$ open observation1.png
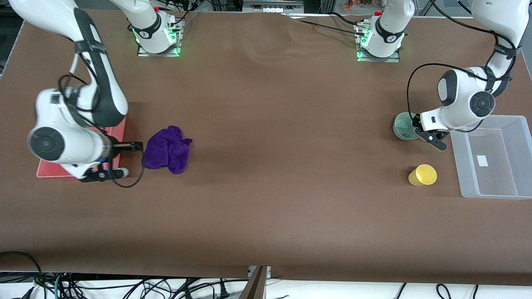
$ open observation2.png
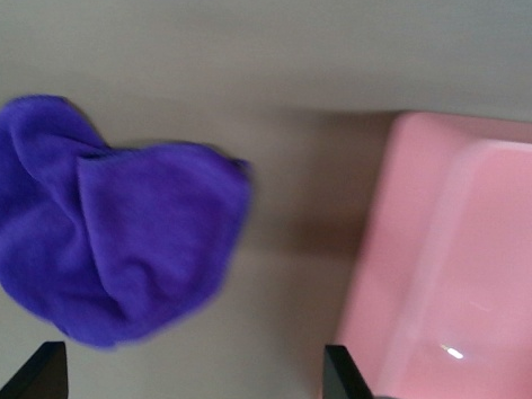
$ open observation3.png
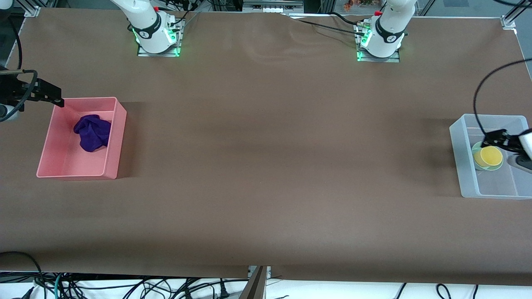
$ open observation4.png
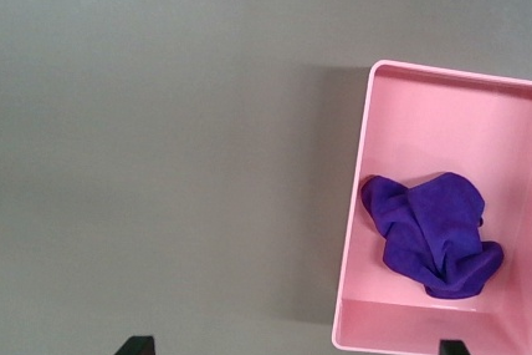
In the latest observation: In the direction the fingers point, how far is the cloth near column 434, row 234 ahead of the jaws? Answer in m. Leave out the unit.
0.395

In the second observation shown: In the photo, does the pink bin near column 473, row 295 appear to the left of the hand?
no

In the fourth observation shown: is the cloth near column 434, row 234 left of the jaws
no

